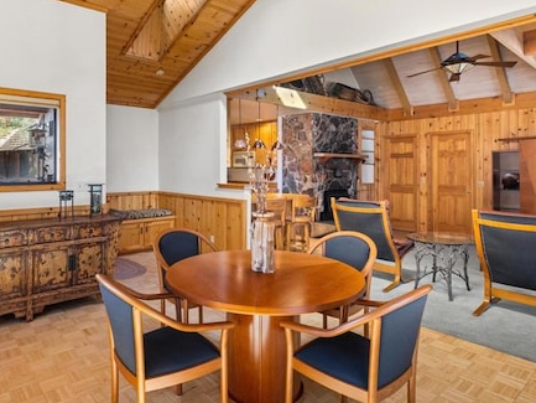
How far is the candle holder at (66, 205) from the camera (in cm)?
387.1
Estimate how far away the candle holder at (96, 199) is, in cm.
394.9
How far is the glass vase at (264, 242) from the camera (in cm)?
219.1
